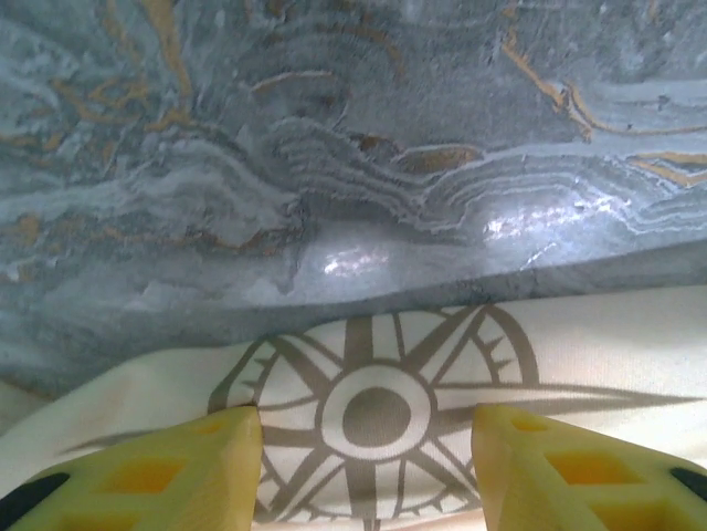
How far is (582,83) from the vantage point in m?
0.077

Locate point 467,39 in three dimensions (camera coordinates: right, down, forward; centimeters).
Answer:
(1.8, -3.8, 7.2)

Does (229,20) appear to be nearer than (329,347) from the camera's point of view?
Yes

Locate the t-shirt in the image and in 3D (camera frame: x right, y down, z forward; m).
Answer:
(377,382), at (0.004, 0.025, 0.094)

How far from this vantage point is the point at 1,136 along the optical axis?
0.245ft

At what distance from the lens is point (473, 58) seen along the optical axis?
0.242ft

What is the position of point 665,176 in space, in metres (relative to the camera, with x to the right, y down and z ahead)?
(0.063, -0.018, 0.088)

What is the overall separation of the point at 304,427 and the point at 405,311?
0.034 meters

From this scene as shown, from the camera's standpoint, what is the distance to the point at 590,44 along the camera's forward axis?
7.4 centimetres

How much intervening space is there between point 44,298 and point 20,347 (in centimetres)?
1.7

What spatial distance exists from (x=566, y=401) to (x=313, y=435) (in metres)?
0.056

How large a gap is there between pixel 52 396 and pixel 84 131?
7.1 centimetres

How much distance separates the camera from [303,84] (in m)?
0.074

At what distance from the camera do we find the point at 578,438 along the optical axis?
2.83 inches

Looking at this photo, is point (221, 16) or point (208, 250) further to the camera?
point (208, 250)

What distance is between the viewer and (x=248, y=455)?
0.275 ft

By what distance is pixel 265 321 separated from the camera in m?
0.100
